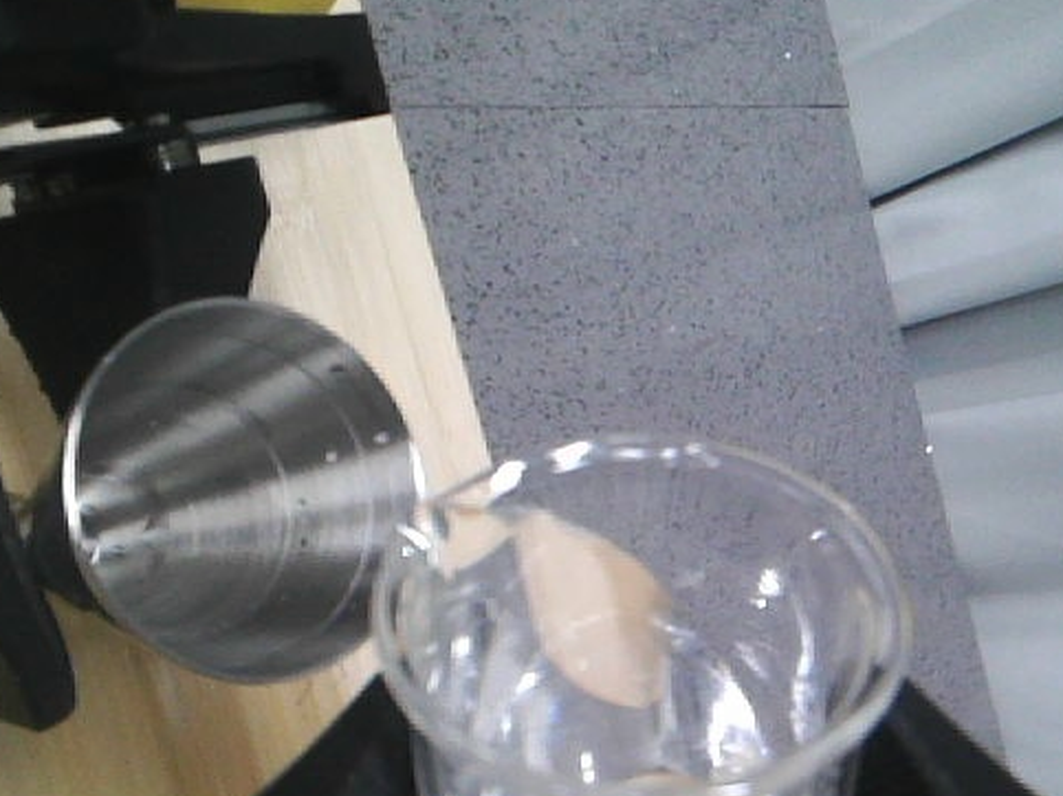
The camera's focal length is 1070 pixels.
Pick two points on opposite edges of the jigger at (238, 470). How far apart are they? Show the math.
Physical size ≈ 4.5 cm
Opposite edges: (169, 656), (298, 312)
Size in the image = √((298 − 169)² + (656 − 312)²) = 367 px
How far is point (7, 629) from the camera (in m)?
0.14
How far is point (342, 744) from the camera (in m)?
0.10
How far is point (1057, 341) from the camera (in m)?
0.54
